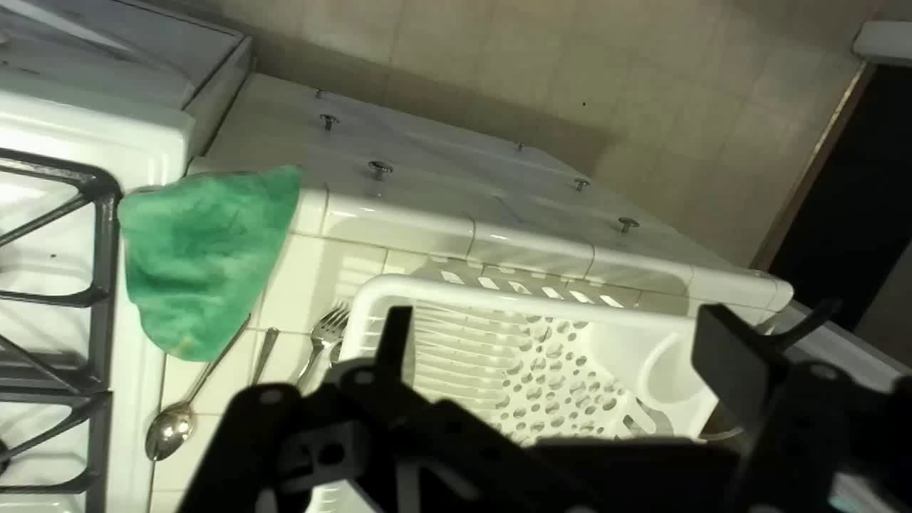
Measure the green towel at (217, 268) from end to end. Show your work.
Real size ~ 16.7 cm
Edges: (208, 174), (225, 345)
Size in pixels = sqrt((225 - 208)**2 + (345 - 174)**2) = 172 px
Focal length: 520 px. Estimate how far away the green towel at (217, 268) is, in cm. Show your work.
Distance from the camera = focal length * real size / size in pixels = 520 * 16.7 / 172 = 50.5 cm
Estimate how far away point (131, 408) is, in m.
0.542
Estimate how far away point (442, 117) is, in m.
1.449
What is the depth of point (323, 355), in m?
0.562
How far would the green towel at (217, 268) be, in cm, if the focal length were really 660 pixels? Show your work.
Distance from the camera = focal length * real size / size in pixels = 660 * 16.7 / 172 = 64.1 cm
